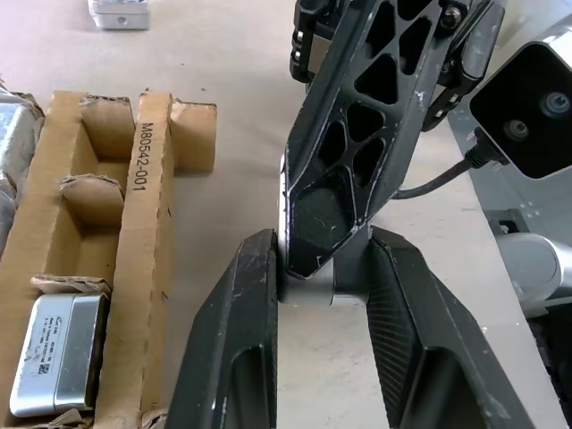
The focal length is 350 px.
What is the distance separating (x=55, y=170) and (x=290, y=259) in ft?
0.46

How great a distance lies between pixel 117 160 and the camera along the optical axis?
19.9 cm

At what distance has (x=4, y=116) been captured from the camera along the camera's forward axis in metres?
0.16

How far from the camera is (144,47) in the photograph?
0.27 meters

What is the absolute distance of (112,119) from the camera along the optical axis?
181mm

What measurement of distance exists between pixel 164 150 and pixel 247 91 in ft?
0.35

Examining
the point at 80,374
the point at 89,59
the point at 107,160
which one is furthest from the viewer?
the point at 89,59

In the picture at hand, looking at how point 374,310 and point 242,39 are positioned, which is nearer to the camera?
point 374,310

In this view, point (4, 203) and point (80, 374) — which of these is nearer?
point (80, 374)

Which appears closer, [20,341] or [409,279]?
[409,279]

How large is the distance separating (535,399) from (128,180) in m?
0.23

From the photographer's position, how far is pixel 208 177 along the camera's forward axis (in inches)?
8.60

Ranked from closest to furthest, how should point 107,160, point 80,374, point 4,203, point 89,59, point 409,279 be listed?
1. point 409,279
2. point 80,374
3. point 4,203
4. point 107,160
5. point 89,59

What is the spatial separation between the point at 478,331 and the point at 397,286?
1.6 centimetres

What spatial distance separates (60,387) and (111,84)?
20.1 cm

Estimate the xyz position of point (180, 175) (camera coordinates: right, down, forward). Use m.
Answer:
(-0.065, -0.026, 0.216)

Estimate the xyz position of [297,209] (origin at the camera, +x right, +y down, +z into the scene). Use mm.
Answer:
(2, -2, 84)

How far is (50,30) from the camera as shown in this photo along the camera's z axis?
25.7 centimetres

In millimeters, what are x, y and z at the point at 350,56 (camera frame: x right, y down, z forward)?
(14, -36, 79)

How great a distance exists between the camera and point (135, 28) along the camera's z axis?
0.27 meters

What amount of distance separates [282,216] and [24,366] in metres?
0.10

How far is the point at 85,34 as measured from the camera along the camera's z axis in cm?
26.2

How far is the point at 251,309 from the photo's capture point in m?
0.06
